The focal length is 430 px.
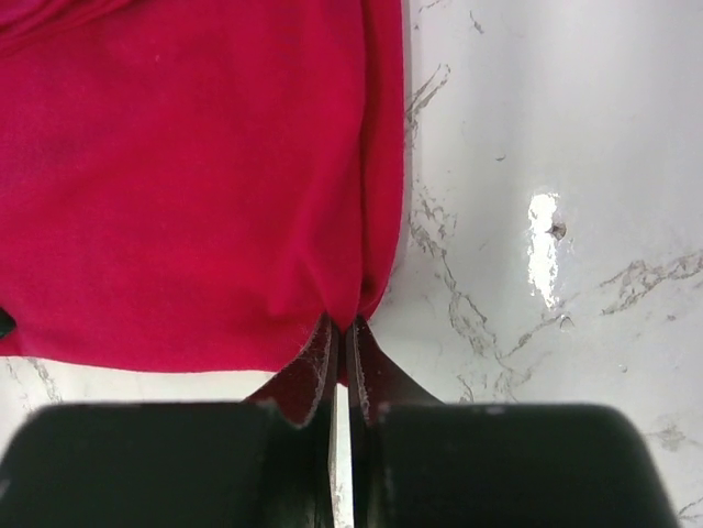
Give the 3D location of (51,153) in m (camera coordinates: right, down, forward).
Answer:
(-0.114, -0.043, 0.163)

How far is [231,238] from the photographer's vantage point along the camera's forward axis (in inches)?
6.01

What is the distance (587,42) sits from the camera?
0.11 meters

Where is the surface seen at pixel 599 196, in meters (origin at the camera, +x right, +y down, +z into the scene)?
(0.072, -0.020, 0.122)

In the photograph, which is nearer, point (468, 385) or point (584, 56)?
point (584, 56)

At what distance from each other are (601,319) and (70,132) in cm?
19.5

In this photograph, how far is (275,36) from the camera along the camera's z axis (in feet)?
0.42

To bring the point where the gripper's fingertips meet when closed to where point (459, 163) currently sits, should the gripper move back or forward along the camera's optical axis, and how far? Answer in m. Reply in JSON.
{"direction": "back", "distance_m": 0.018}

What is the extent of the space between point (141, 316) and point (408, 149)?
123mm

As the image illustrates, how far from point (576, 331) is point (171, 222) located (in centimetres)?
14.4

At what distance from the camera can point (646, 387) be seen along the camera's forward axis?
13.3cm

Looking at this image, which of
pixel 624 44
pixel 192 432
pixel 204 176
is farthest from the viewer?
pixel 204 176

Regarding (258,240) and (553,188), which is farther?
(258,240)

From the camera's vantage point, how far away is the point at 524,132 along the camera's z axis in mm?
123

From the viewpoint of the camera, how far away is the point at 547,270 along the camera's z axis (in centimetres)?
13.2

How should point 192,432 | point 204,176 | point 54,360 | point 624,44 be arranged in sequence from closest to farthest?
point 192,432 → point 624,44 → point 204,176 → point 54,360

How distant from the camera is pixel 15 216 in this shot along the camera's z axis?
17.7 centimetres

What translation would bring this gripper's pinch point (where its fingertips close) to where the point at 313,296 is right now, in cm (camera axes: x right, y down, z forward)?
(-1.0, -1.0, -0.2)

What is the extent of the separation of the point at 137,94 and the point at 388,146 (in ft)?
0.29

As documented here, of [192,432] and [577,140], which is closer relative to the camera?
[192,432]

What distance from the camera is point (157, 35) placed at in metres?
0.14

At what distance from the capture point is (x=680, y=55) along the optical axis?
0.356 feet

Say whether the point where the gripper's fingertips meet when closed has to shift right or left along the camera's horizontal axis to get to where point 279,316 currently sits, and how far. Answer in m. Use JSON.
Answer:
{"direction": "left", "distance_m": 0.023}

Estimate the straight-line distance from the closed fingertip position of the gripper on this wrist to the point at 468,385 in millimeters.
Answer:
49

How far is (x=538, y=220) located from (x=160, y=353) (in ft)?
0.50

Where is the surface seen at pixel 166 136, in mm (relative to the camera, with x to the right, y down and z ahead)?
(-64, -45, 149)

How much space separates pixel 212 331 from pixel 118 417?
5.37 inches
